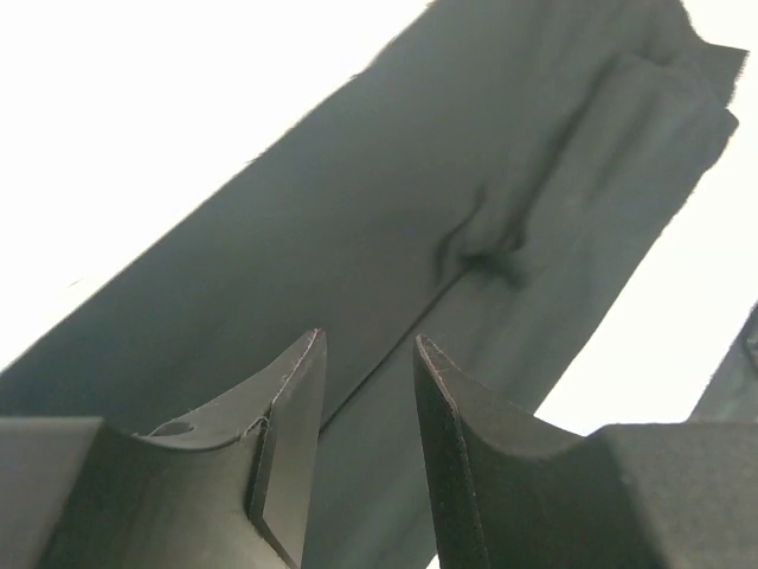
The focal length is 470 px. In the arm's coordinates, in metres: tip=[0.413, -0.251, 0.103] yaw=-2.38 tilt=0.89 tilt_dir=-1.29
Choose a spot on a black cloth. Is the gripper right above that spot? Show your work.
Black cloth: at (471, 198)
Where the gripper would land: (279, 307)
Error right in the picture ≈ 0.116 m
Error up in the picture ≈ 0.057 m
Picture right, in the arm's axes = (cos(yaw), sin(yaw)) = (cos(-2.38), sin(-2.38)) = (-0.724, -0.690)
Picture up, in the arm's axes = (-sin(yaw), cos(yaw)) = (0.690, -0.724)
Move = error right × picture right + error up × picture up = 0.116 × (-0.724, -0.690) + 0.057 × (0.690, -0.724) = (-0.045, -0.121) m
Target = tip + move = (0.413, -0.251) + (-0.045, -0.121) = (0.368, -0.372) m
Length of the move = √((-0.045)² + (-0.121)²) = 0.129 m
Lined up (within 0.02 m)? 0.129 ≥ 0.02, so no
